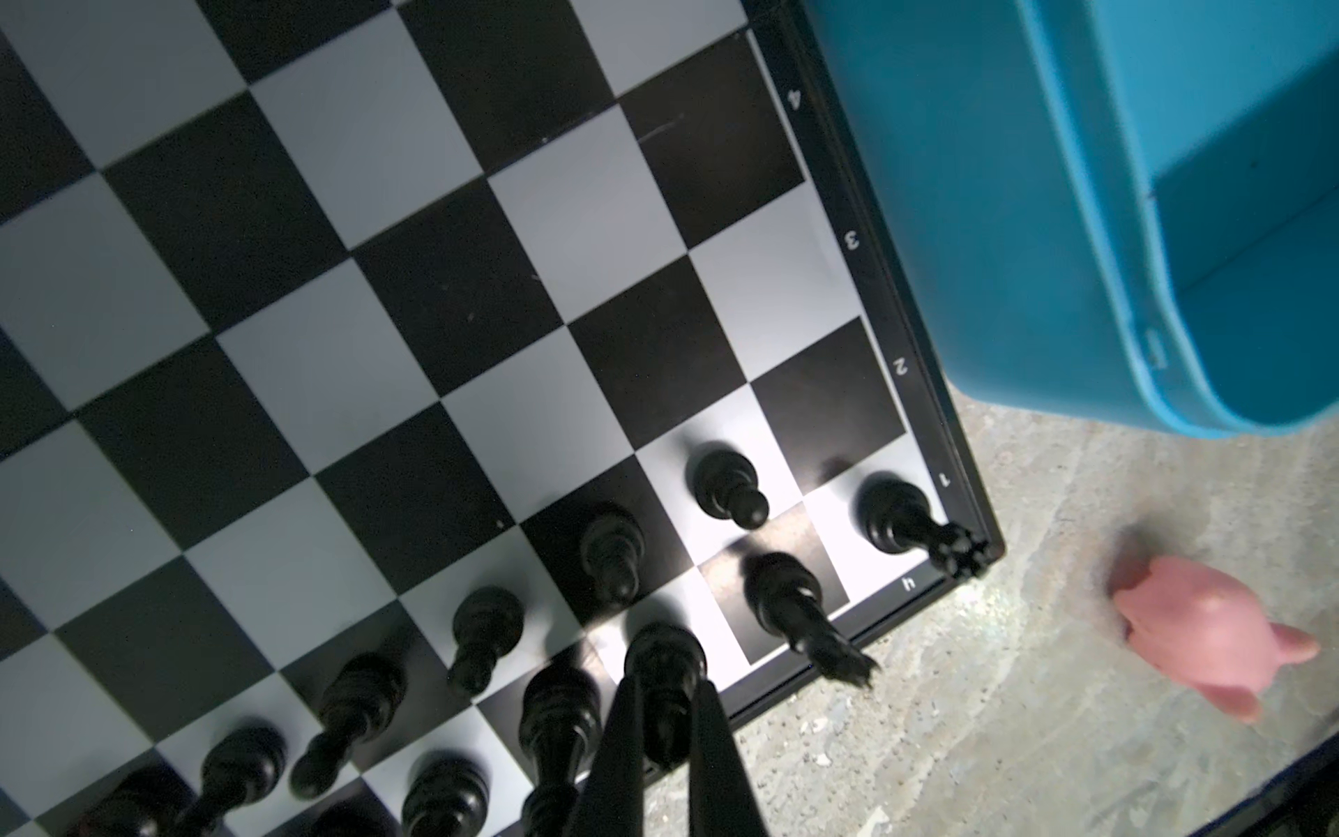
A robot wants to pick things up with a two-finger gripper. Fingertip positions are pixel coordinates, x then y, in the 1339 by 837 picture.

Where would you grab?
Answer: [[605, 474], [617, 611]]

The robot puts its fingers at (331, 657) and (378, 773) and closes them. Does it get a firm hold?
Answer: Yes

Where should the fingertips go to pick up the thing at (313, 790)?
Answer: [[280, 675], [428, 751]]

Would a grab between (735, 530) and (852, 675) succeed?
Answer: Yes

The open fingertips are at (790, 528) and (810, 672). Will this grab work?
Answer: Yes

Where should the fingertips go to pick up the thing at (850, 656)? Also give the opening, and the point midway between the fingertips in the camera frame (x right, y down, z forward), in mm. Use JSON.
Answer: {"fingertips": [[773, 498], [810, 700]], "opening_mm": 52, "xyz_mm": [32, 40, 115]}

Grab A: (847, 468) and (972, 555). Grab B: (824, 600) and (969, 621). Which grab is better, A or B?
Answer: A

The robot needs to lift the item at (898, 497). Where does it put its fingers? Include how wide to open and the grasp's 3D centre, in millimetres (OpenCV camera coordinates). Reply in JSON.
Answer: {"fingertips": [[881, 458], [933, 581]], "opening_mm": 35, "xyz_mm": [62, 21, 117]}

